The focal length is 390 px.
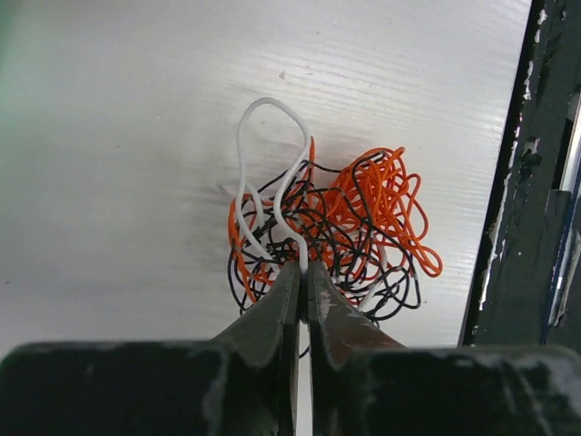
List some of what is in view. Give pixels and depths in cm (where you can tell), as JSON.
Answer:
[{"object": "white strand", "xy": [241, 154]}, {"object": "cables", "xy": [345, 227]}, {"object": "black rail", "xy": [545, 181], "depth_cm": 26.3}]

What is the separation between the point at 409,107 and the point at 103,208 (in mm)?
180

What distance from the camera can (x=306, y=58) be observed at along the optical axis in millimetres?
215

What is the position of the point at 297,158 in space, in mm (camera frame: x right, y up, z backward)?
(4, 32, -215)

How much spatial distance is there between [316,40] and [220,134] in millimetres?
74

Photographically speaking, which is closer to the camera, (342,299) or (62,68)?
(342,299)

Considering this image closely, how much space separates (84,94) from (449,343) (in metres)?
0.265

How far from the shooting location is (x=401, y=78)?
0.229m

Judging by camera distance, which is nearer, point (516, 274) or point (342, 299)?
point (342, 299)

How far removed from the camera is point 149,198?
206mm

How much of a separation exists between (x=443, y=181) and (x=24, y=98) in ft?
0.758

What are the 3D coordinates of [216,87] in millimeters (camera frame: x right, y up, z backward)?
(-38, 68, -206)

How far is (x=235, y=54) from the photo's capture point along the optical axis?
0.206 m

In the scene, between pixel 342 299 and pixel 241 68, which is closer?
pixel 342 299

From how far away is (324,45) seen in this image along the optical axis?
21.6cm

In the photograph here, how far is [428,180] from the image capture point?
24.3 centimetres

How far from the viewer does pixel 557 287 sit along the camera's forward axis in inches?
10.83

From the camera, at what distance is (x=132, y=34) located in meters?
0.194
